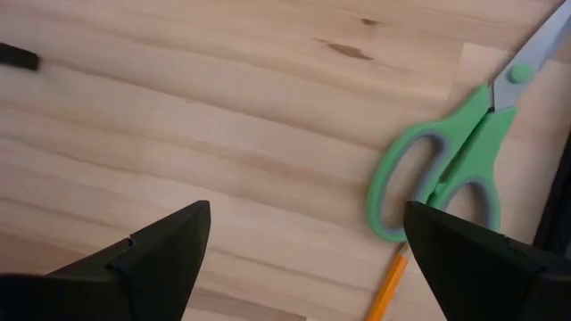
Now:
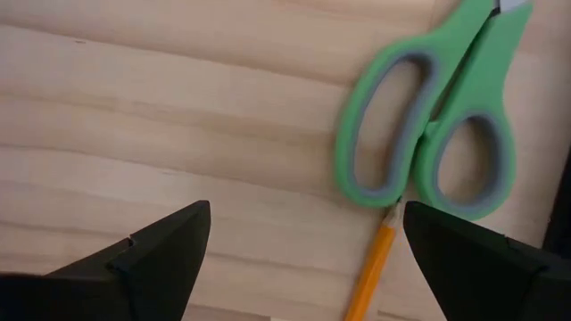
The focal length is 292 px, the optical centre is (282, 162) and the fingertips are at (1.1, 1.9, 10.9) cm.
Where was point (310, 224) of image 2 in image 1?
[341, 249]
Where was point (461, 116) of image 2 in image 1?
[462, 181]
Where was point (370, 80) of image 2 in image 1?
[398, 150]
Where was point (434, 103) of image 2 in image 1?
[443, 170]
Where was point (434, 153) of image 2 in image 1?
[441, 205]
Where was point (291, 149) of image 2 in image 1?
[329, 191]
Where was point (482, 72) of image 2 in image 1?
[479, 152]
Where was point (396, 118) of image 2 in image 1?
[415, 177]
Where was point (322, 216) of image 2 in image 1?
[352, 244]
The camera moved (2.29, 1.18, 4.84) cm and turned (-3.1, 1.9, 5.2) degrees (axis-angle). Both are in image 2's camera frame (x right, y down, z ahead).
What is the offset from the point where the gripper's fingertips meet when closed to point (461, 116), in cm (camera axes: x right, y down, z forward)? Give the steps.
Match in image 1: (462, 181)
Lens distortion: small
Corrected for the turn = (462, 181) rotated by (3.1, -1.9, -5.2) degrees = (449, 149)
Shift in y = 149 - 116 = 33 px
Pixels from centre = 149 - 162 = -13 px
Depth = (focal length * move down - pixels from centre * move ahead) / shift = (292 * 1.18 - (-13) * 4.84) / 33 = (344.56 - (-62.92)) / 33 = 407.48 / 33 = 12.3 cm
Right of the camera = (x - centre x) * depth / focal length = (461 - 282) * 12.3 / 292 = 7.5 cm
Down from the camera = (y - centre y) * depth / focal length = (116 - 162) * 12.3 / 292 = -1.9 cm
Offset = (right, down, depth) - fingertips = (7.5, -1.9, 12.3) - (1.1, 1.9, 10.9) = (6.4, -3.8, 1.4) cm
Between the fingers? no
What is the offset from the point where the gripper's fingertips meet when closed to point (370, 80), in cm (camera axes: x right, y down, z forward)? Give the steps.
Match in image 1: (398, 150)
Lens distortion: small
Corrected for the turn = (398, 150) rotated by (3.1, -1.9, -5.2) degrees = (385, 124)
Shift in y = 124 - 80 = 44 px
Pixels from centre = 124 - 162 = -38 px
Depth = (focal length * move down - pixels from centre * move ahead) / shift = (292 * 1.18 - (-38) * 4.84) / 44 = (344.56 - (-183.92)) / 44 = 528.48 / 44 = 12.0 cm
Right of the camera = (x - centre x) * depth / focal length = (370 - 282) * 12.0 / 292 = 3.6 cm
Down from the camera = (y - centre y) * depth / focal length = (80 - 162) * 12.0 / 292 = -3.4 cm
Offset = (right, down, depth) - fingertips = (3.6, -3.4, 12.0) - (1.1, 1.9, 10.9) = (2.5, -5.3, 1.1) cm
Between the fingers? no
